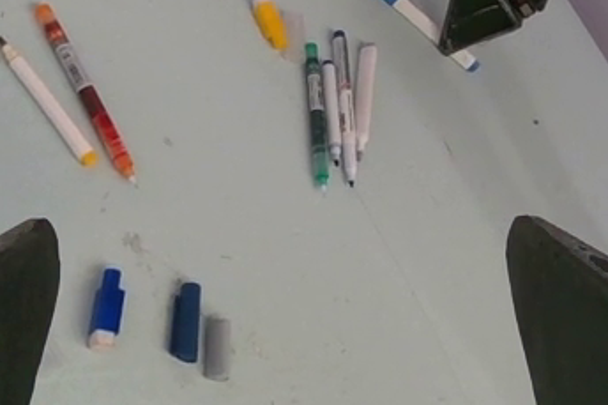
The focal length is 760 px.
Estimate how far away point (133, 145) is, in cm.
44.0
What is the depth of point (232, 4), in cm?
54.1
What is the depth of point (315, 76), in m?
0.54
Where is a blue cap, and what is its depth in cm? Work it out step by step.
Pixel: (188, 298)
Edges: (183, 359), (188, 281)
Apparent span = √((188 - 183)² + (359 - 281)²) = 78 px
Real span ≈ 4.0 cm
Depth = focal length × real span / apparent span = 760 × 4.0 / 78 = 39.0 cm
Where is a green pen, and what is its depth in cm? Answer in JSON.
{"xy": [313, 59], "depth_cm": 55.0}
